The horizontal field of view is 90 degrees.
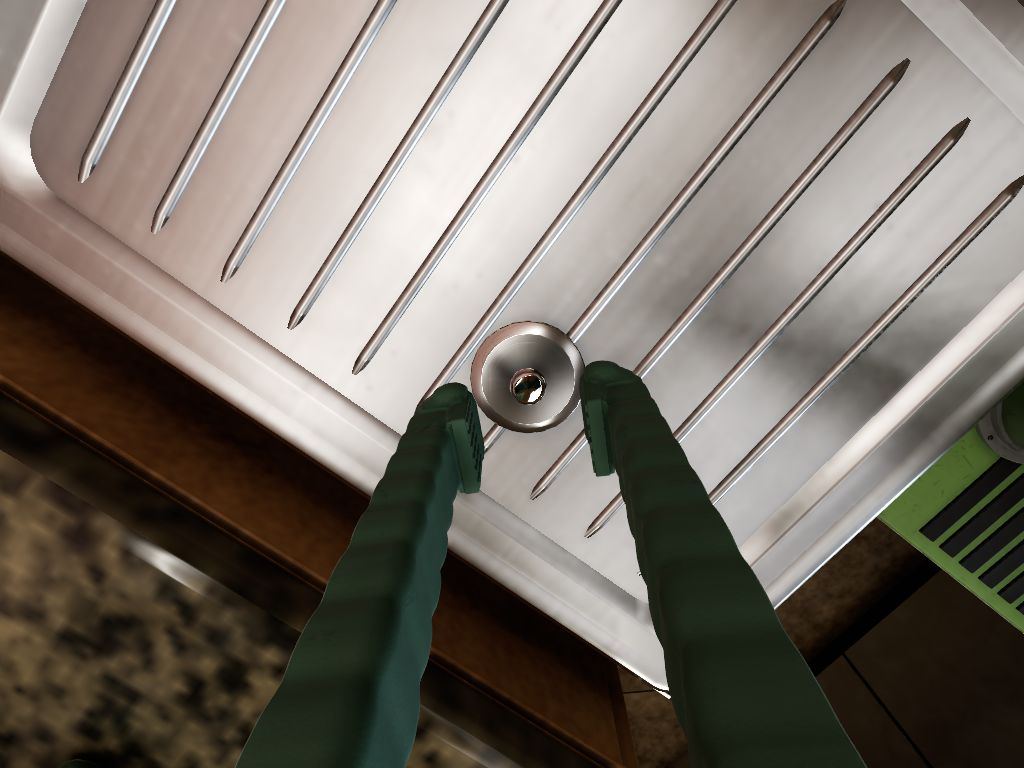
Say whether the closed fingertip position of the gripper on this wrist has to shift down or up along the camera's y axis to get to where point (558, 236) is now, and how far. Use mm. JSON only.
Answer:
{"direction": "up", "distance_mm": 97}

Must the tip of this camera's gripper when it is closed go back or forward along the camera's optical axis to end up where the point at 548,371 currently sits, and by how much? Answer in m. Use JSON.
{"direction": "forward", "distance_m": 0.060}

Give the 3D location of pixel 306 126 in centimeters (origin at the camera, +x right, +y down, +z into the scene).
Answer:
(-10.8, -13.6, 26.9)

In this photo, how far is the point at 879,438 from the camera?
303mm

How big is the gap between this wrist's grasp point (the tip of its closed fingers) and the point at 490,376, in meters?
0.069

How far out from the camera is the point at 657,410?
0.179m

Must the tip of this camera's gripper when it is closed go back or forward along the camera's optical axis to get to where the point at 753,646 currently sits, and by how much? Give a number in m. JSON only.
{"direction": "back", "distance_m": 0.156}

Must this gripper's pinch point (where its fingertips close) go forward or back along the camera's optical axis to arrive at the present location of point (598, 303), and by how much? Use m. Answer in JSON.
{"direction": "forward", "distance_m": 0.056}

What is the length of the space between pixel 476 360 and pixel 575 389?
60 millimetres

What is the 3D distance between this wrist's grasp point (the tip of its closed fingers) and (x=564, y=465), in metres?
0.093

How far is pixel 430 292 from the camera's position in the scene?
0.960 feet

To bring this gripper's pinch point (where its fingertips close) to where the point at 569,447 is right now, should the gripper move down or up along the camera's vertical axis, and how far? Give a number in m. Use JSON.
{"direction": "down", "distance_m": 0.023}

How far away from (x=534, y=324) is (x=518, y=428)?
0.063 meters

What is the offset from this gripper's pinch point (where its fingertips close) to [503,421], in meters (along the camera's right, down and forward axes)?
(-0.014, 0.007, 0.071)

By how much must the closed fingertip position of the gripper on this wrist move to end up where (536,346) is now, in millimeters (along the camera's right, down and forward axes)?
(5, -37, 57)

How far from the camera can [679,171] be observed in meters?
0.272

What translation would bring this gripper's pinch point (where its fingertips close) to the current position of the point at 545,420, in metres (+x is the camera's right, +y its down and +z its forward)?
(0.011, 0.006, 0.069)

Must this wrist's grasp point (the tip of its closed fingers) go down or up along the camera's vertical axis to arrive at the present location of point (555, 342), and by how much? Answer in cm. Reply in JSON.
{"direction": "up", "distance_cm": 3.9}

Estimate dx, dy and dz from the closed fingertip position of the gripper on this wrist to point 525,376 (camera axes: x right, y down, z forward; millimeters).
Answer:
(-1, -20, 42)

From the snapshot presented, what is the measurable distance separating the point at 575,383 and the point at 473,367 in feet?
0.197
